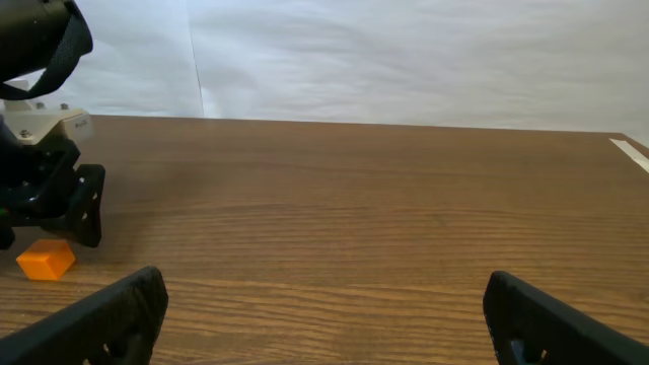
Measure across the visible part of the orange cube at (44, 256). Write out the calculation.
True size ≈ 3.9 cm
Endpoints: (34, 243), (61, 276)
Size in the image = √((61 - 34)² + (276 - 243)²) = 43 px
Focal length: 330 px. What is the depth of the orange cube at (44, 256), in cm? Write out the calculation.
Distance from the camera = focal length · true size / size in the image = 330 · 3.9 / 43 = 29.9 cm
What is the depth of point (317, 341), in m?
0.264
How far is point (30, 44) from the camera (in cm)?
21.2
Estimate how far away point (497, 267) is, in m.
0.338
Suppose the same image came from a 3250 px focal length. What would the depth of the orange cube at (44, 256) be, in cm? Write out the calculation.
Distance from the camera = focal length · true size / size in the image = 3250 · 3.9 / 43 = 294.8 cm
